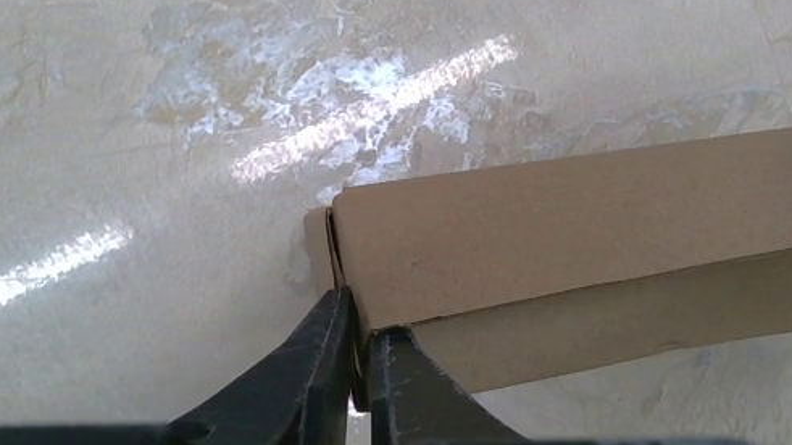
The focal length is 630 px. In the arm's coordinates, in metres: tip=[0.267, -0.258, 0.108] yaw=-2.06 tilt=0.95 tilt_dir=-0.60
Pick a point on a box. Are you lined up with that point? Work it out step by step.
Box: pixel (534, 271)
Spot straight below the gripper: (333, 292)
Error right in the picture: about 0.034 m
Error up in the picture: about 0.009 m
Picture right, in the arm's axes = (cos(yaw), sin(yaw)) = (cos(-2.06), sin(-2.06)) = (-0.470, -0.883)
Picture up, in the arm's axes = (-sin(yaw), cos(yaw)) = (0.883, -0.470)
Move = error right * picture right + error up * picture up = 0.034 * (-0.470, -0.883) + 0.009 * (0.883, -0.470) = (-0.008, -0.034) m
New position = tip + move = (0.267, -0.258) + (-0.008, -0.034) = (0.259, -0.292) m
Length of the move = sqrt((-0.008)^2 + (-0.034)^2) = 0.035 m
Lined up (within 0.02 m)? 0.035 >= 0.02, so no
